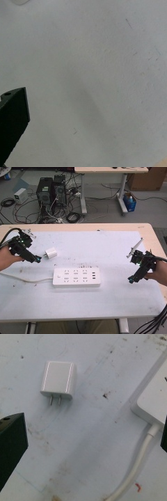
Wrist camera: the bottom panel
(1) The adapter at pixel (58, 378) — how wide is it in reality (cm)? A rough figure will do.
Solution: Maybe 5cm.
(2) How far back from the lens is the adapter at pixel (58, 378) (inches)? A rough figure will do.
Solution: That's 8in.
